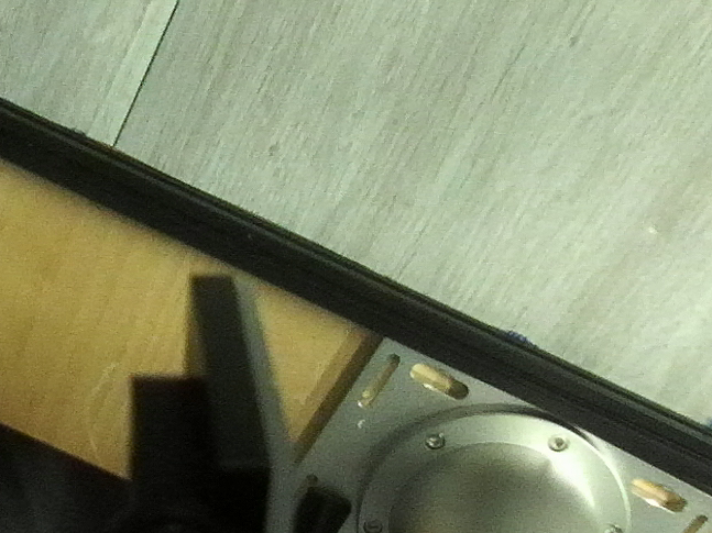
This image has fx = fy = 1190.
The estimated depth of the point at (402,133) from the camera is fifty-four centimetres.
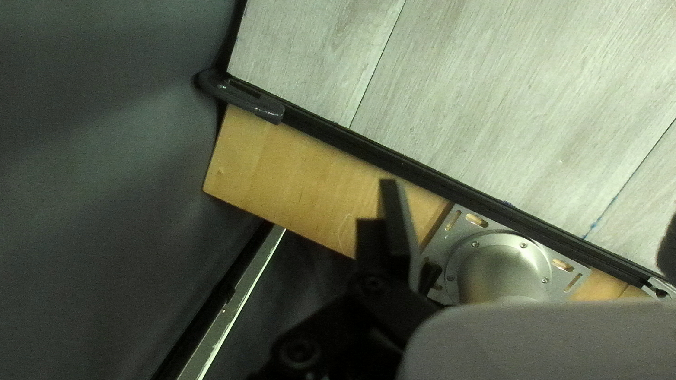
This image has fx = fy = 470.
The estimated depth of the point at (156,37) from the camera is thirty-four centimetres.
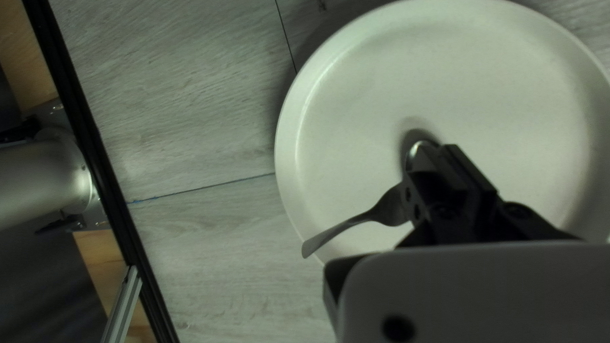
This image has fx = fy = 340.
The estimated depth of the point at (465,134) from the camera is twenty-six centimetres.
